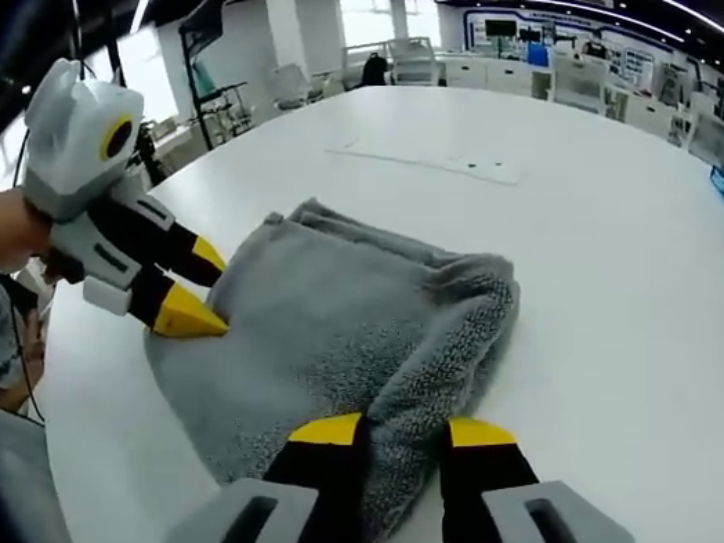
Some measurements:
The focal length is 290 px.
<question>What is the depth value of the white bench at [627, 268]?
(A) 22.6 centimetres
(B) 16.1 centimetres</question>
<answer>(B) 16.1 centimetres</answer>
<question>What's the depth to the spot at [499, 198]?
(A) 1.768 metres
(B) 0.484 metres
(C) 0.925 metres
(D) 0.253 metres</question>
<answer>(D) 0.253 metres</answer>
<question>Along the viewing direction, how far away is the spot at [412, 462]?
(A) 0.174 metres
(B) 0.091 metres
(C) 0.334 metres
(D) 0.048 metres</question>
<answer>(B) 0.091 metres</answer>
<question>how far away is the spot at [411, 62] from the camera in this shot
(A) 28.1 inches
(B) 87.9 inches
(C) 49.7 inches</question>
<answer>(B) 87.9 inches</answer>
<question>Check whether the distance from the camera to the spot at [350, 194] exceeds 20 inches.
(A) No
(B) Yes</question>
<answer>(A) No</answer>
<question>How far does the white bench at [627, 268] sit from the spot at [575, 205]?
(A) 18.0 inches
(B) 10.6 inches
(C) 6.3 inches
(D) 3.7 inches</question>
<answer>(D) 3.7 inches</answer>
